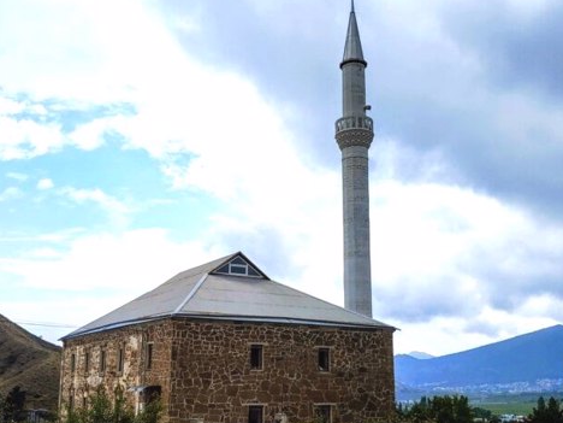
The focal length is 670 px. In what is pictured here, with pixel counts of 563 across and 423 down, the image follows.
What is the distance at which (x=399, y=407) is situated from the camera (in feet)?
91.1

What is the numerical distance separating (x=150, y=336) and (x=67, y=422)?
8.21 meters

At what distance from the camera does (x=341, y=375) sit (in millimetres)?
24631

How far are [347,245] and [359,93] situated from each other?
29.3 feet

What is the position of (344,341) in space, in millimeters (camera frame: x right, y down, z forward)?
(2371, 4896, 25130)

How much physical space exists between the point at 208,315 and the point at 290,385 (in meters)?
3.98

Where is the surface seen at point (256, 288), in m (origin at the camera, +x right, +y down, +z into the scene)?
(-0.98, 3.05, 26.26)

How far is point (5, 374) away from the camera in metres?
55.0

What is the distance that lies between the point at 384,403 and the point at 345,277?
12232 millimetres

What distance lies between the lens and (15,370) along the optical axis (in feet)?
182

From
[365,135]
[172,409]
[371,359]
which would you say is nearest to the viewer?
[172,409]

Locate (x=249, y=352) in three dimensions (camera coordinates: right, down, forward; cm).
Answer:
(-110, 485, 2280)

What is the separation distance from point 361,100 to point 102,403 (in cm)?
2773

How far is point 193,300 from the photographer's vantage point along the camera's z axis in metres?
23.1

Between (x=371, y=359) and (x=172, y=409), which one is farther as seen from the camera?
(x=371, y=359)

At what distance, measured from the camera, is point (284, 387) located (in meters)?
23.2

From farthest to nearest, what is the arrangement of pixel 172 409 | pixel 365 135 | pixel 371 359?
1. pixel 365 135
2. pixel 371 359
3. pixel 172 409

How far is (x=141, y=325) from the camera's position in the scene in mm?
23996

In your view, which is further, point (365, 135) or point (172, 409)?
point (365, 135)

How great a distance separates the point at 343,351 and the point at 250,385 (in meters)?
4.20

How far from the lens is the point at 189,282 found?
1050 inches

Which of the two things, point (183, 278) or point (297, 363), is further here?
point (183, 278)

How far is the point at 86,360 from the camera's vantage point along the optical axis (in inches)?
1160
